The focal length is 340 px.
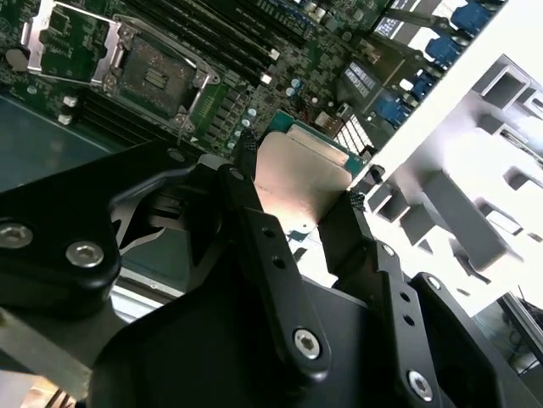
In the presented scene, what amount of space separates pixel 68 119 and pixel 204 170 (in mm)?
274

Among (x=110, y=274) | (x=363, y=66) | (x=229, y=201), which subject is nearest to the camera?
(x=110, y=274)

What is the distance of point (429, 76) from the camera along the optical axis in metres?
0.201

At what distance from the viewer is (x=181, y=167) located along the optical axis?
10.2 centimetres

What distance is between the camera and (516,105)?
0.332 metres

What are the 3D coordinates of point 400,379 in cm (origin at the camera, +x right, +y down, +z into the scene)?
(2.6, 3.5, 6.5)

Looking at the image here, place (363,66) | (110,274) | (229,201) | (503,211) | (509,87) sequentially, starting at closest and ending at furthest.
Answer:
(110,274) → (229,201) → (363,66) → (509,87) → (503,211)

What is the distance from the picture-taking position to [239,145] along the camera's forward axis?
0.446 feet

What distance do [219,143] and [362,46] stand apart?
165mm

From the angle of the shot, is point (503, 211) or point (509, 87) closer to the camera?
point (509, 87)

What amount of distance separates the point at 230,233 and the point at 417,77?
17.4cm

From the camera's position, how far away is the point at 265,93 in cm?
31.9

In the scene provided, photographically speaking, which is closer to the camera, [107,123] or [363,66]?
[363,66]

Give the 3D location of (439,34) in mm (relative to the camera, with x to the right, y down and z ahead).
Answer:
(98, -96, 191)

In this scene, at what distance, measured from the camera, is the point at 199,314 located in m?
0.066

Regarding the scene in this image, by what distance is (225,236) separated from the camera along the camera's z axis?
9.1 centimetres

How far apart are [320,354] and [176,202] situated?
0.063m

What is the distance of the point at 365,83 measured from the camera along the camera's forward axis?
239mm

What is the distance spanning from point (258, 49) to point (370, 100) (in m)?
0.130

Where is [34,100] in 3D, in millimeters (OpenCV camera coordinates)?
(-231, -99, 326)

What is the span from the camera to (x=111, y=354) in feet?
0.179

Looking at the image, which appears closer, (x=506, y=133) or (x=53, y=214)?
(x=53, y=214)

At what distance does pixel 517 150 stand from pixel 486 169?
1.35 inches
